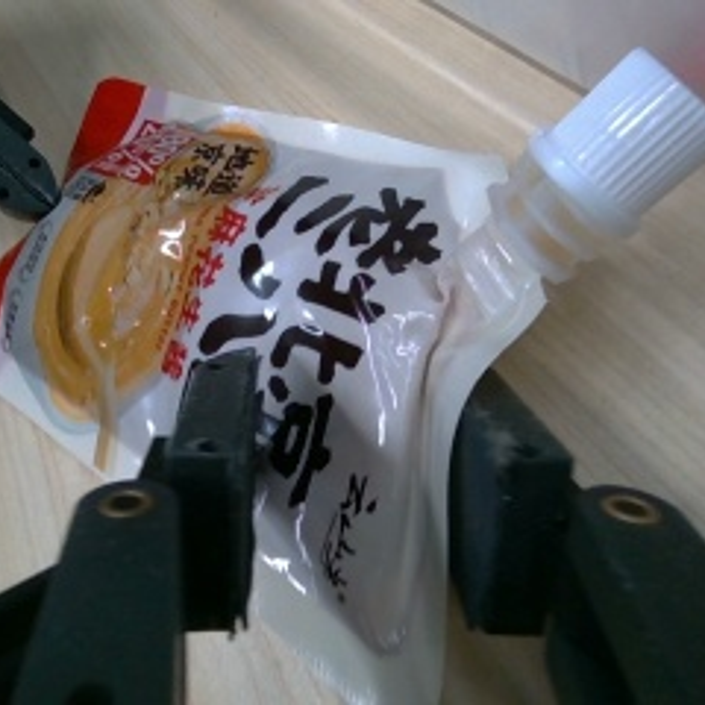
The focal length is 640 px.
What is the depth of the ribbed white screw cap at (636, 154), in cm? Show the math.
Real size ≈ 1.6 cm
Edge pixels: (586, 100), (670, 190)
Size in pixels = √((670 − 586)² + (190 − 100)²) = 123 px
Depth = focal length × real size / size in pixels = 640 × 1.6 / 123 = 8.3 cm
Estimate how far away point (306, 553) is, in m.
0.104
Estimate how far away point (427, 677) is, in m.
0.096
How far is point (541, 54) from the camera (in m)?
0.124
